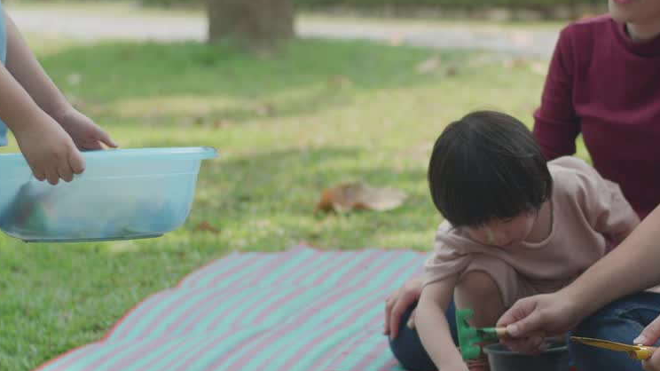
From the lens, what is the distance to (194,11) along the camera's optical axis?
18200 millimetres

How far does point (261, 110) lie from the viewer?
24.5 feet

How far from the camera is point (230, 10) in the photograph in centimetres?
1004

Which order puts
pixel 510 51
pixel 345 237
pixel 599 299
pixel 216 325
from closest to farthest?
1. pixel 599 299
2. pixel 216 325
3. pixel 345 237
4. pixel 510 51

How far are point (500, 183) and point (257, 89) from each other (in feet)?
19.7

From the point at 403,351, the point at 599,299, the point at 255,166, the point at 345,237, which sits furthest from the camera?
the point at 255,166

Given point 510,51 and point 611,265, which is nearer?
point 611,265

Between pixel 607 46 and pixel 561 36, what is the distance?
0.53ft

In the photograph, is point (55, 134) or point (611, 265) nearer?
point (55, 134)

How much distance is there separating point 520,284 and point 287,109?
16.0 ft

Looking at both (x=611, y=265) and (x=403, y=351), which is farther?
(x=403, y=351)

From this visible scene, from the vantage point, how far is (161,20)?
15.8 metres

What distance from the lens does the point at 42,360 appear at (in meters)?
3.28

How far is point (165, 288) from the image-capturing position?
3.95 metres

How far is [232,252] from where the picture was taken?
4.36 metres

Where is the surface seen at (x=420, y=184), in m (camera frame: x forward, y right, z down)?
(5.37, 0.42, -0.01)

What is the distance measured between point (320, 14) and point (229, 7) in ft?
24.2

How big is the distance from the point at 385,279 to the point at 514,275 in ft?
4.09

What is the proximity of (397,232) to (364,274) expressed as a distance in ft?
2.00

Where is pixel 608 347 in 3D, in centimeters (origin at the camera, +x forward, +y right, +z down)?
(218, 53, 31)

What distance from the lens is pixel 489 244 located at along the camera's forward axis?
2.68 meters

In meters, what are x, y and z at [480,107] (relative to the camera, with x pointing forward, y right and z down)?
(7.34, 0.96, -0.50)

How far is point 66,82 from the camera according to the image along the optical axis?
28.9 ft
